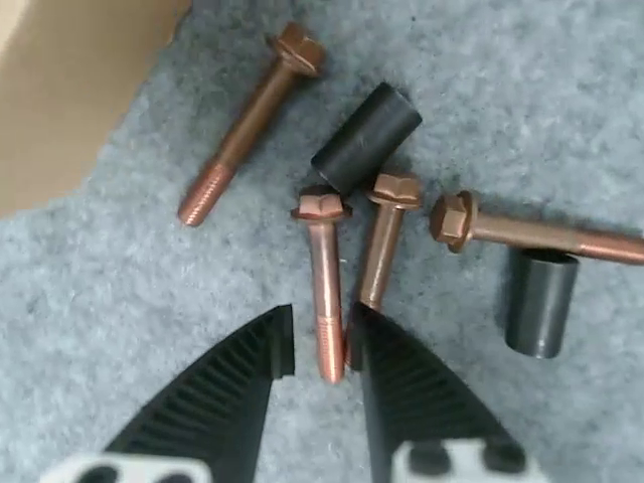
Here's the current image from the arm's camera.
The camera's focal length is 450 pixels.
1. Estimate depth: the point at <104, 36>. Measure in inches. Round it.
5 inches
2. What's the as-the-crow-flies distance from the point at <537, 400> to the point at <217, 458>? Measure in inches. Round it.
6 inches
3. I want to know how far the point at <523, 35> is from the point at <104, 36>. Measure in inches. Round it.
5 inches
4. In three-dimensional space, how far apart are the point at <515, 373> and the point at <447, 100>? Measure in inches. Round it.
4 inches
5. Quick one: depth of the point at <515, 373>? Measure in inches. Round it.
7 inches
